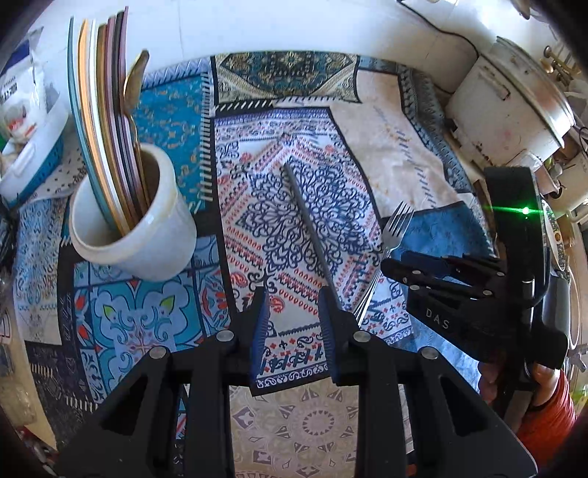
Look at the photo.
Between point (304, 291) and point (230, 48), the greater distance from the camera belongs to point (230, 48).
Between point (316, 391) and point (207, 77), the nearer to the camera turns out to be point (316, 391).
The distance separating point (126, 192) and point (304, 291) is roughly 175 millimetres.
